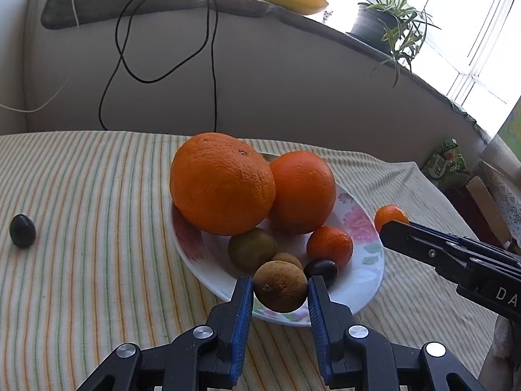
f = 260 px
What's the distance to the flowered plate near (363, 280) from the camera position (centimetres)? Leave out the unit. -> 18.3
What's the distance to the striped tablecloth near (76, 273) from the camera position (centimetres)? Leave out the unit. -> 13.0
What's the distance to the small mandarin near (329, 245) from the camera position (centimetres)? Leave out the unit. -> 18.5
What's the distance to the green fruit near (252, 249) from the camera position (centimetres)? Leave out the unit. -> 16.7
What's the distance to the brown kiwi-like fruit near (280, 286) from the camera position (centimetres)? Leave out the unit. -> 11.0
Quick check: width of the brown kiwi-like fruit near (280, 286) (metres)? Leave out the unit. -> 0.023
